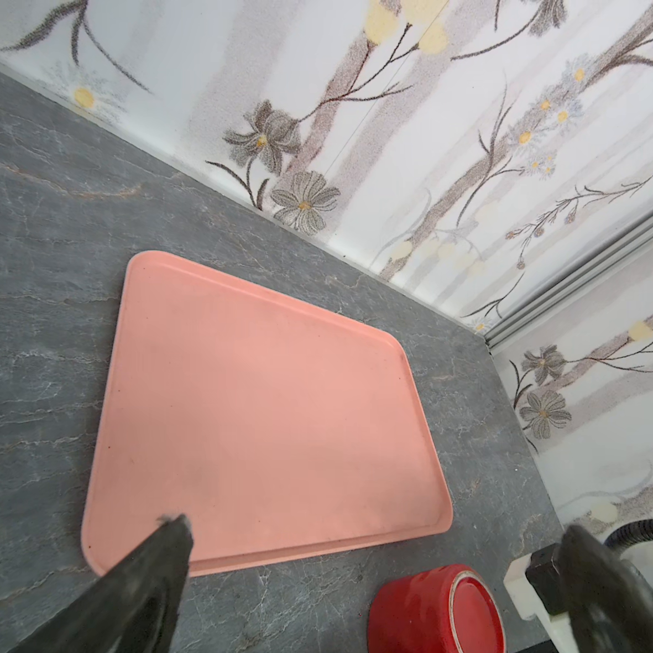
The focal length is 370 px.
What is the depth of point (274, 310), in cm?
44.6
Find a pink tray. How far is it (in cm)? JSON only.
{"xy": [263, 424], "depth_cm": 35.3}
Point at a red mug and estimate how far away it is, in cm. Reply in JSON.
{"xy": [433, 614], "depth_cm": 29.3}
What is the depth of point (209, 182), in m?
0.531
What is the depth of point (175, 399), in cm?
30.8
